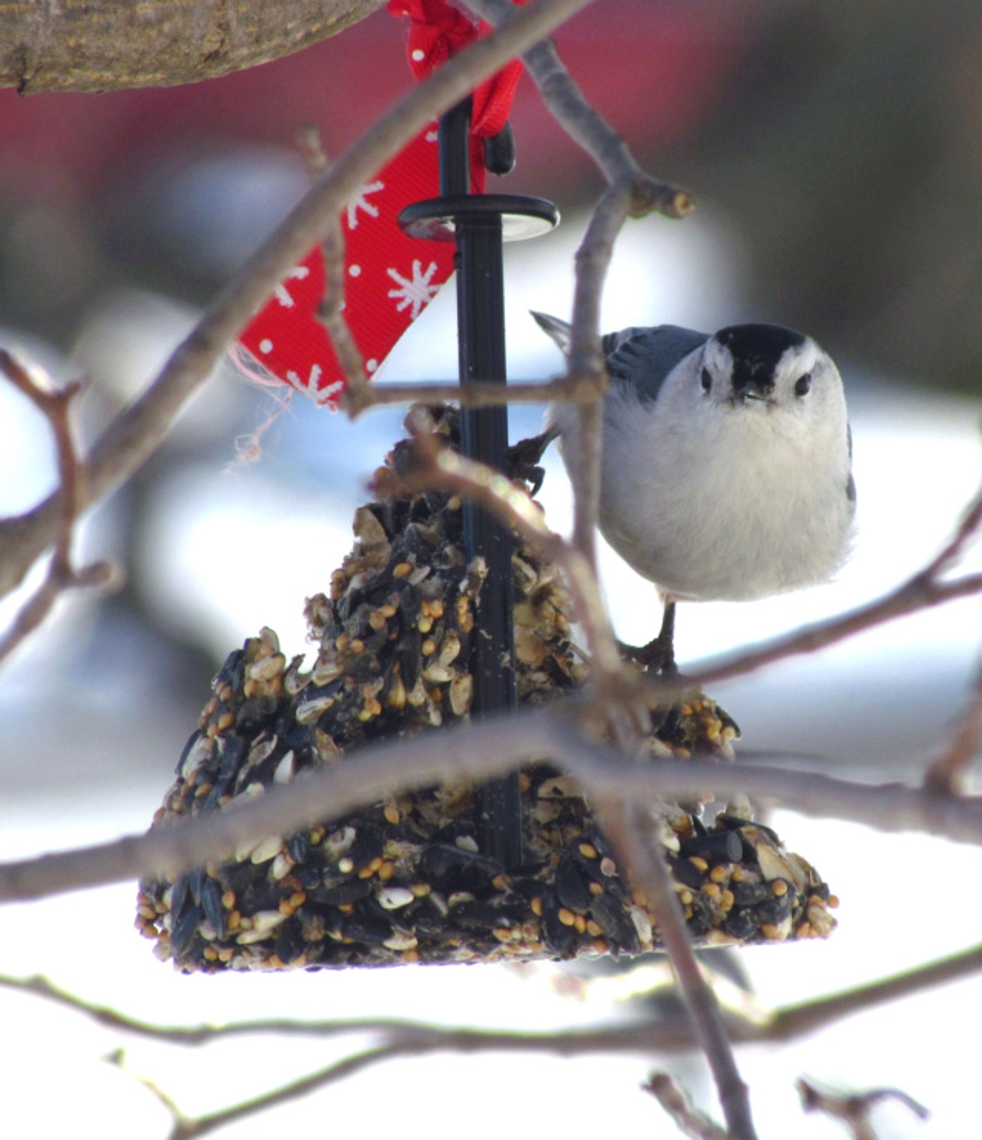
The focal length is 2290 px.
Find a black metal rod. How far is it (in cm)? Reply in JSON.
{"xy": [496, 456], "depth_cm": 50.4}
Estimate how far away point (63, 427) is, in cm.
32.0
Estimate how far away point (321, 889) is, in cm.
48.2
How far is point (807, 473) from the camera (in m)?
0.581
